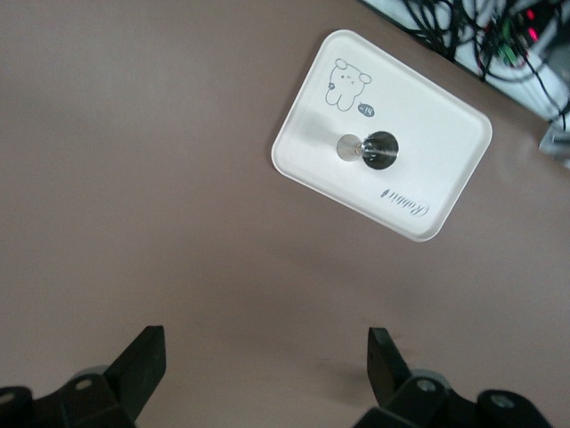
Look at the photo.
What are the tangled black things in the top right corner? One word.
Cables
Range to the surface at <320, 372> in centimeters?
About 61.4 cm.
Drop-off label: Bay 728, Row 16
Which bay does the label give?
Bay 728
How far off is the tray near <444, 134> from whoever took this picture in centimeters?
54.3 cm.
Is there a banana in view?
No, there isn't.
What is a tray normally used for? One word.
Carrying
